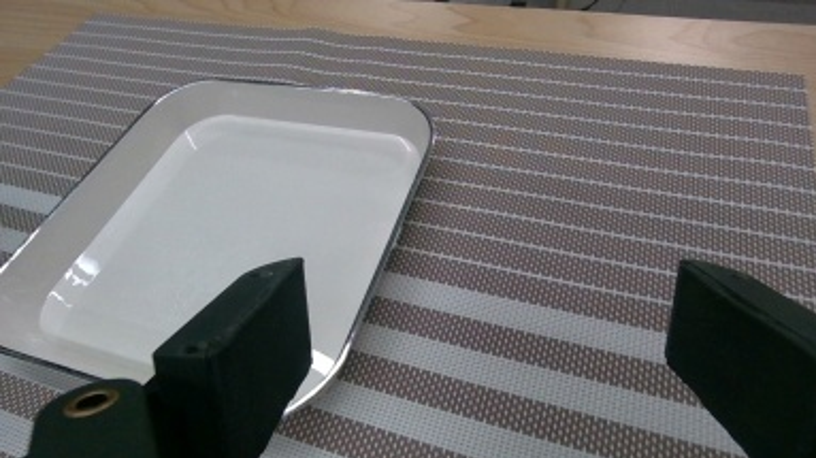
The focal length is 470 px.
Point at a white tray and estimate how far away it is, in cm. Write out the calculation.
Location: (258, 173)
Opposite edges: (61, 206), (384, 260)
Size in pixels = sqrt((384 - 61)^2 + (260 - 206)^2) = 327 px
Real size: about 14.3 cm
Depth = focal length * real size / size in pixels = 470 * 14.3 / 327 = 20.6 cm
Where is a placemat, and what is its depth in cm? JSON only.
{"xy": [618, 165], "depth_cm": 20.1}
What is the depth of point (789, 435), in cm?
6.6
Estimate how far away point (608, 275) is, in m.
0.172
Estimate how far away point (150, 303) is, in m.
0.187
